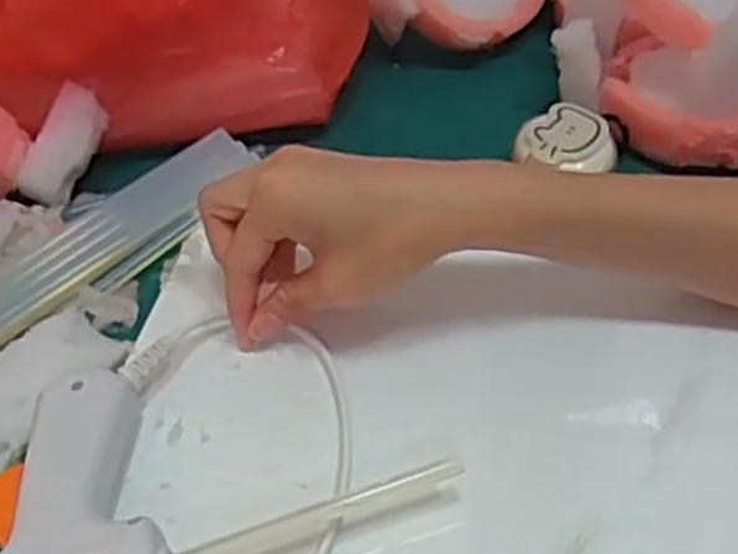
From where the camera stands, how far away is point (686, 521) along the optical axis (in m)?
0.314

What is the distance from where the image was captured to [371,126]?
51.9 cm

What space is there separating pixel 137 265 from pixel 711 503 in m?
0.274

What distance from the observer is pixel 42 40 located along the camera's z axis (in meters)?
0.432

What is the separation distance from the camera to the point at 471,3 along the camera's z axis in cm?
52.9

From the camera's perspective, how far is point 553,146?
0.440 metres

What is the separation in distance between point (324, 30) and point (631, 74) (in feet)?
0.544

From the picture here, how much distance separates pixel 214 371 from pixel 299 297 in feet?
0.165

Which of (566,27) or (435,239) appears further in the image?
(566,27)

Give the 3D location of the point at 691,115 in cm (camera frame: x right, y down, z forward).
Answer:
(15.9, -7.9, 44.0)

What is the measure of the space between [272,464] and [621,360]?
146 millimetres

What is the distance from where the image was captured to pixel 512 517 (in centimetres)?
32.0

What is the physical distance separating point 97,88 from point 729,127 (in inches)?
12.45

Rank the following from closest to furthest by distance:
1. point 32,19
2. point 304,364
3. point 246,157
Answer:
point 304,364
point 32,19
point 246,157

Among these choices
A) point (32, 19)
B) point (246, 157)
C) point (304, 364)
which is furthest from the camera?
point (246, 157)

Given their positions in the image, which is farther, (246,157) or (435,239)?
(246,157)

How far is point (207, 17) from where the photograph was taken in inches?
18.56

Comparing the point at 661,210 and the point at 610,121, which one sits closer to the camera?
the point at 661,210

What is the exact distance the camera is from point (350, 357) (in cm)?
37.9

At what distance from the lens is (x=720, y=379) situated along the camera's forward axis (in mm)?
353

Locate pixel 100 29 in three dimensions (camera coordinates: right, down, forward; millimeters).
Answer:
(-120, -112, 435)

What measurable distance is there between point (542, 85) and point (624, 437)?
254 millimetres

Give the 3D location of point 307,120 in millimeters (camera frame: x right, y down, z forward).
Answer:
(-31, -83, 498)
